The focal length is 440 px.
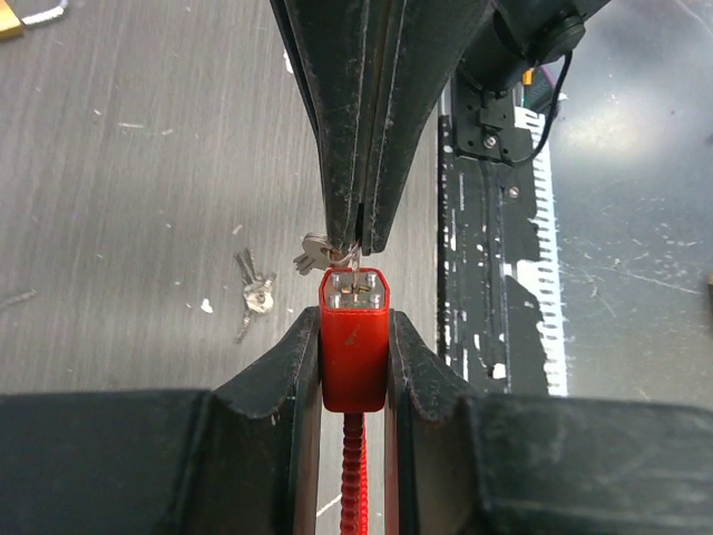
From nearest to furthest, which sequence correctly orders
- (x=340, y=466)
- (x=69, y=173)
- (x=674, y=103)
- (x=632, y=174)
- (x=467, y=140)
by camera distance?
(x=340, y=466) → (x=69, y=173) → (x=467, y=140) → (x=632, y=174) → (x=674, y=103)

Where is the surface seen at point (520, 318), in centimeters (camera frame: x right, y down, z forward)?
(15.4, 4.6, 41.0)

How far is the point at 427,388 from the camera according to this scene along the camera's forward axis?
0.269 feet

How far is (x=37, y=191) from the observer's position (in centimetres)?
30.7

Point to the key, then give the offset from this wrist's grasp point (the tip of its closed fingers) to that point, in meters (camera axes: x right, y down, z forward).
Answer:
[348, 256], offset (0.000, -0.021, -0.025)

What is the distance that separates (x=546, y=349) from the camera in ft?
1.348

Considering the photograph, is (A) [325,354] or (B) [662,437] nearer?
(B) [662,437]

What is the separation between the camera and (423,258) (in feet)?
1.293

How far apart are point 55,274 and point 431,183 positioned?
1.033 feet

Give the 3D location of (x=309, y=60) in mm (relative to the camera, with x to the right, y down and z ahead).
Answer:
(-8, -37, 76)

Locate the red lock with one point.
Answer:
(353, 375)

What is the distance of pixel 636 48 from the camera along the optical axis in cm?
56.1

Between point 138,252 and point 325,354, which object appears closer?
point 325,354

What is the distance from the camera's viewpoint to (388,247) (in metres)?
0.385

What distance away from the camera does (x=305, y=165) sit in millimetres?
378

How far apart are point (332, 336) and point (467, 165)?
1.190 ft

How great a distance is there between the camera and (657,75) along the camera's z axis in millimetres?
563

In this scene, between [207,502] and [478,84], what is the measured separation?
0.473 meters

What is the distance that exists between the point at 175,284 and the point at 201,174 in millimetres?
91
